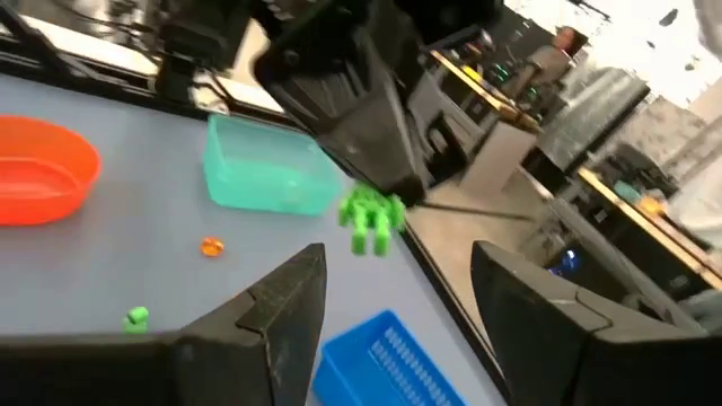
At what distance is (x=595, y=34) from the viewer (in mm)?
2856

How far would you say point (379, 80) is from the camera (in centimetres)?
13.6

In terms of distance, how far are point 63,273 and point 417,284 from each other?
0.464m

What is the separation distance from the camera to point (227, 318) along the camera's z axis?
62mm

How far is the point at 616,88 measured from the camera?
2593 millimetres

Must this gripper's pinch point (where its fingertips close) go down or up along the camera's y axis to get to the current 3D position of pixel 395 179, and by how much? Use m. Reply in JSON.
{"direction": "up", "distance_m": 0.026}

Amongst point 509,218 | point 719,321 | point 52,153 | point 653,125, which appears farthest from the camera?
point 509,218

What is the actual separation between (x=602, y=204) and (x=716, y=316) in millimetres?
636

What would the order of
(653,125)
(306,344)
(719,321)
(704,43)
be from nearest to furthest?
(306,344), (719,321), (653,125), (704,43)

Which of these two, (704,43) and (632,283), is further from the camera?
(704,43)

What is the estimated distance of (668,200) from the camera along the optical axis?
159.4 cm

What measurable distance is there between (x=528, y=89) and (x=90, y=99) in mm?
3198

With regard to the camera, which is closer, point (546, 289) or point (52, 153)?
point (546, 289)

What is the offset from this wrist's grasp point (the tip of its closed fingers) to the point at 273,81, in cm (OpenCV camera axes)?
(-4.4, -6.5, 3.2)

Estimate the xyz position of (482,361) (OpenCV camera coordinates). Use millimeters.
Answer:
(179, 233, 532)

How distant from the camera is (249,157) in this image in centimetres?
61.2

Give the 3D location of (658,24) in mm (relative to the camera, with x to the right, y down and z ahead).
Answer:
(2111, -1260, 2560)

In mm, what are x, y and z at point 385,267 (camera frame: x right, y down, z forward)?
(41, 106, 594)

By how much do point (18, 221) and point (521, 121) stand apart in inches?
125.73

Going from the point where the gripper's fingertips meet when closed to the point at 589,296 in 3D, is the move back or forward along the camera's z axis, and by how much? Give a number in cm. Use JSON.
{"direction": "back", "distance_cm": 3.5}

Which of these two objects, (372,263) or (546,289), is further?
(372,263)

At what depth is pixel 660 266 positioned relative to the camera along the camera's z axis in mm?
1536

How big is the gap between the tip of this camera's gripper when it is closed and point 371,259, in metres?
0.486

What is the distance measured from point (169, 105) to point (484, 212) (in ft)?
9.457

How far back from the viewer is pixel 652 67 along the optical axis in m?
2.573

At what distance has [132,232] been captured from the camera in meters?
0.393

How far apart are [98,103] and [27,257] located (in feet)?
0.994
